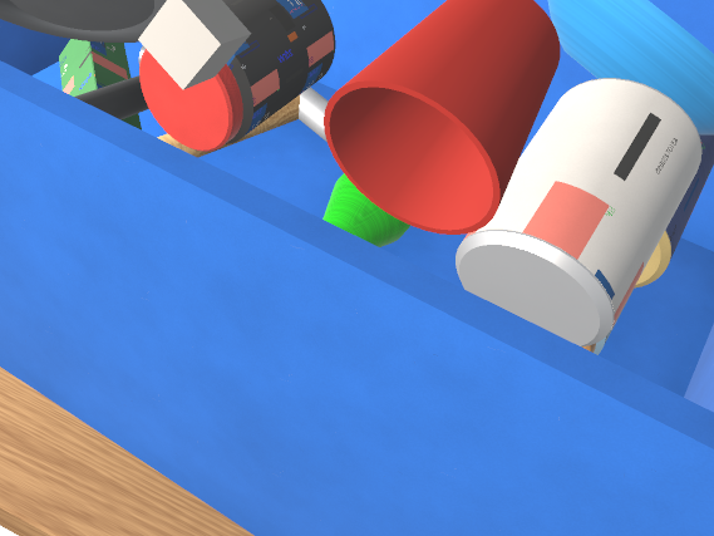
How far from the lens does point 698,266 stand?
60.7 cm

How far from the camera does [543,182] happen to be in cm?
34.4

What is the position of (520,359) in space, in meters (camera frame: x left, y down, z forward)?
(-0.048, 0.027, 0.237)

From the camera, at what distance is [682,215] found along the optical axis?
441mm

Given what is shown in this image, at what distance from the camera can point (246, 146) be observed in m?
0.650

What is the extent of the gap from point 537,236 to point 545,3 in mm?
315

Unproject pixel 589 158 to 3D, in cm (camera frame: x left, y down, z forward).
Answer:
(-9.9, -4.6, 34.7)

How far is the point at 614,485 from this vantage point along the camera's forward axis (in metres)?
0.247

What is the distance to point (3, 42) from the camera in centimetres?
64.4

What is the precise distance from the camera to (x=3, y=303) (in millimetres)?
415

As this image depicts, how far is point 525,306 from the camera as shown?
35.8 cm

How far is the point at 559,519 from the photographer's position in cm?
27.1

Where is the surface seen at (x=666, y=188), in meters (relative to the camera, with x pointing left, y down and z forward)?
(-0.135, -0.034, 0.356)
